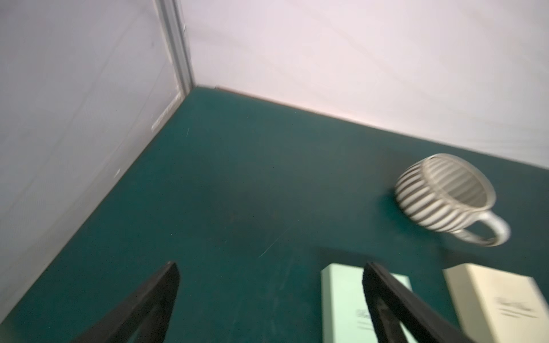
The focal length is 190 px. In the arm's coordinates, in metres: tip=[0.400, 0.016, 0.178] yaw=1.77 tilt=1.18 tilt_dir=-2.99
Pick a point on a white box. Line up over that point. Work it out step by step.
White box: pixel (500, 305)
Where the gripper would land: (258, 313)
Gap right in the image ≈ 0.264 m
Gap up in the image ≈ 0.004 m
Image right, in the arm's axes = (cos(yaw), sin(yaw)) = (cos(1.77), sin(1.77)) = (-0.198, 0.980)
Image up, in the arm's axes = (-sin(yaw), cos(yaw)) = (-0.980, -0.198)
Move = gap right × image right + gap up × image up = 0.264 × (-0.198, 0.980) + 0.004 × (-0.980, -0.198) = (-0.056, 0.258) m
Goal = tip + move = (0.400, 0.016) + (-0.056, 0.258) = (0.344, 0.274) m
Length of the move = √((-0.056)² + 0.258²) = 0.264 m
Lined up to begin with (within 0.02 m)? 0.264 ≥ 0.02, so no
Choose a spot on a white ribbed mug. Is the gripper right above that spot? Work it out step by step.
White ribbed mug: pixel (433, 193)
Where the gripper would land: (258, 313)
Gap right in the image ≈ 0.229 m
Gap up in the image ≈ 0.118 m
Image right, in the arm's axes = (cos(yaw), sin(yaw)) = (cos(1.77), sin(1.77)) = (-0.198, 0.980)
Image up, in the arm's axes = (-sin(yaw), cos(yaw)) = (-0.980, -0.198)
Move = gap right × image right + gap up × image up = 0.229 × (-0.198, 0.980) + 0.118 × (-0.980, -0.198) = (-0.161, 0.201) m
Goal = tip + move = (0.400, 0.016) + (-0.161, 0.201) = (0.239, 0.217) m
Length of the move = √((-0.161)² + 0.201²) = 0.258 m
Lined up (within 0.02 m)? 0.258 ≥ 0.02, so no
